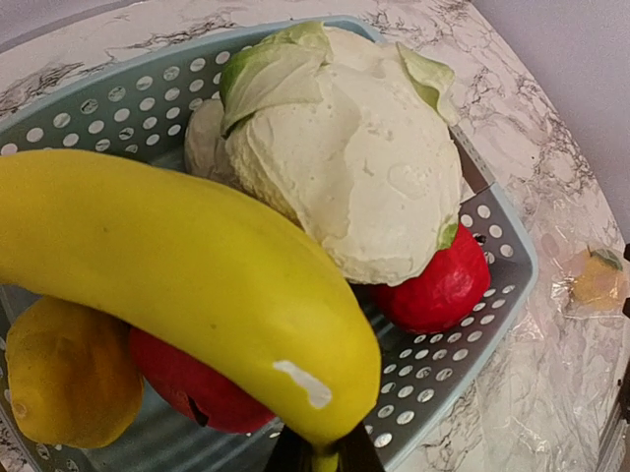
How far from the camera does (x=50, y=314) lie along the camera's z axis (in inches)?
4.03

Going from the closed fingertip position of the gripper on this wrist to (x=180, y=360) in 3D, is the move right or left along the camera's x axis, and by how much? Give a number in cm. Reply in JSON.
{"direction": "left", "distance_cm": 5.1}

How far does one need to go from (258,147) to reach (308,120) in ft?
0.061

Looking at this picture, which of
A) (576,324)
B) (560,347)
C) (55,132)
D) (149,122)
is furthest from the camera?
(576,324)

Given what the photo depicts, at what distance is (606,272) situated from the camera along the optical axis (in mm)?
264

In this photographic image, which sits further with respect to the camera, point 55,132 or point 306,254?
point 55,132

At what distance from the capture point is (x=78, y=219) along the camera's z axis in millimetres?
51

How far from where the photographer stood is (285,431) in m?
0.073

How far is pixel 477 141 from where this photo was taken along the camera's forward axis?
0.330m

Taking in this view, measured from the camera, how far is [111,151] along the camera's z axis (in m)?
0.158

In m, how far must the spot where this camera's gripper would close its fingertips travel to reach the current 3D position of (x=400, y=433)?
0.053

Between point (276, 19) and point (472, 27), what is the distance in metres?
0.381

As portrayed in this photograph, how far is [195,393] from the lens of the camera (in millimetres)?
107

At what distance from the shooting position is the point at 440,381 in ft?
0.468

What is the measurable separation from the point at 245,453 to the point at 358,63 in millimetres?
207

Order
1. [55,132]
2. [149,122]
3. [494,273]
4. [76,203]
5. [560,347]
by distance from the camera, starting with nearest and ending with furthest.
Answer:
[76,203], [55,132], [149,122], [494,273], [560,347]

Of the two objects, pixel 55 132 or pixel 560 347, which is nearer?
pixel 55 132

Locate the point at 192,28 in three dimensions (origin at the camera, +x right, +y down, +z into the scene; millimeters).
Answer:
(-115, -193, 241)

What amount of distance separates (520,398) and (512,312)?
16.3 cm

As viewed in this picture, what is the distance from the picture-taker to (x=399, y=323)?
179mm

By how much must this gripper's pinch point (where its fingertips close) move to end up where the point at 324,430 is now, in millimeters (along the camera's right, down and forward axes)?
(0, -14, -31)

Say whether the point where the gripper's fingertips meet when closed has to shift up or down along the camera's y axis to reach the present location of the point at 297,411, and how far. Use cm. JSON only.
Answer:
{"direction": "up", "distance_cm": 2.0}

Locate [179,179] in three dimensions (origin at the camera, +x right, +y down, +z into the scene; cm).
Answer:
(-2.9, -1.3, 6.3)

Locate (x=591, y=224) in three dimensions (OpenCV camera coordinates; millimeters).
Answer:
(423, -29, 402)

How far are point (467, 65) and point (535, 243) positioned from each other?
0.257 meters

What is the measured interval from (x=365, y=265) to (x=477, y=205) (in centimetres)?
12.2

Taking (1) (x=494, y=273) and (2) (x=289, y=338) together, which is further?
(1) (x=494, y=273)
